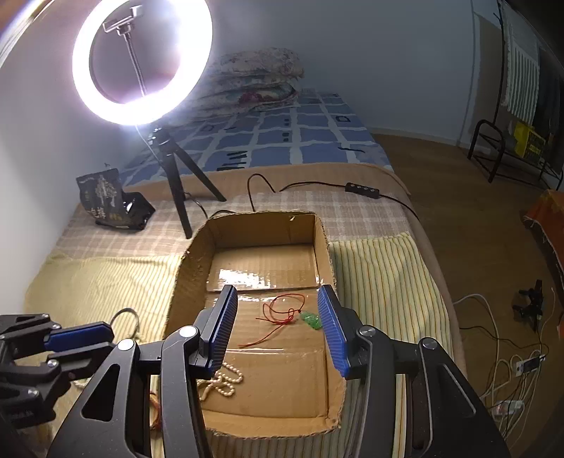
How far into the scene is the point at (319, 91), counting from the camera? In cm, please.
120.6 centimetres
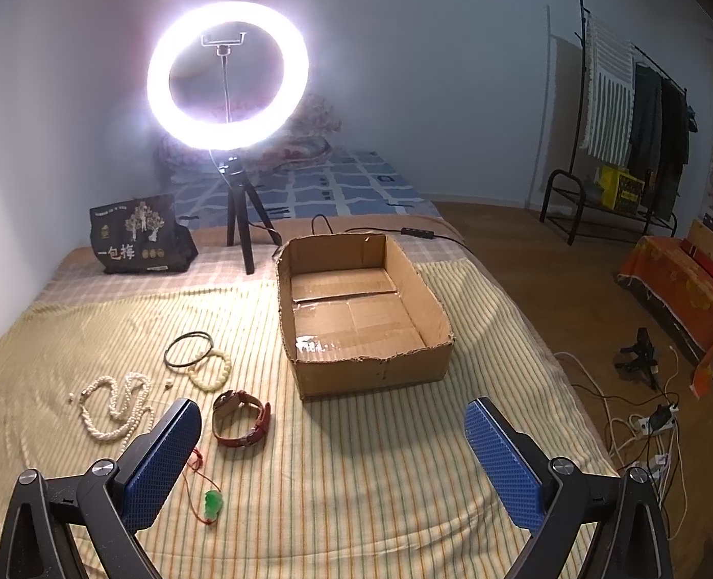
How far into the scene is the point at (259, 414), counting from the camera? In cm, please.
29.2 centimetres
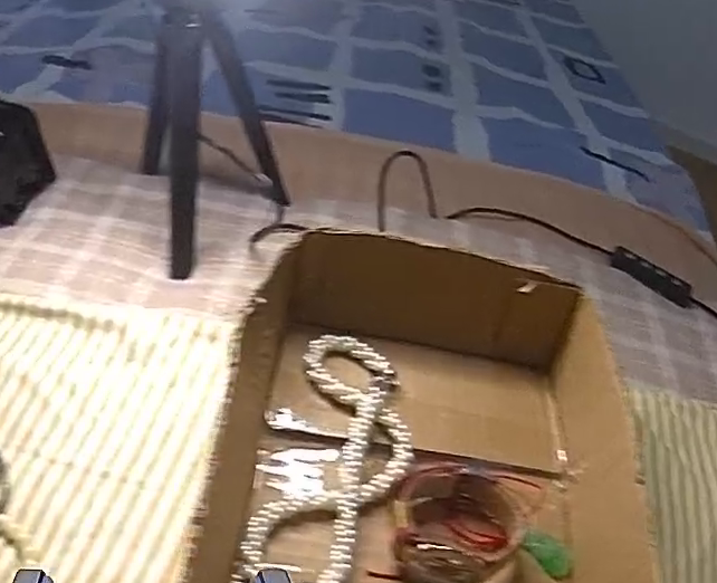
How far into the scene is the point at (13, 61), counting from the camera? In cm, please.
68.7 centimetres
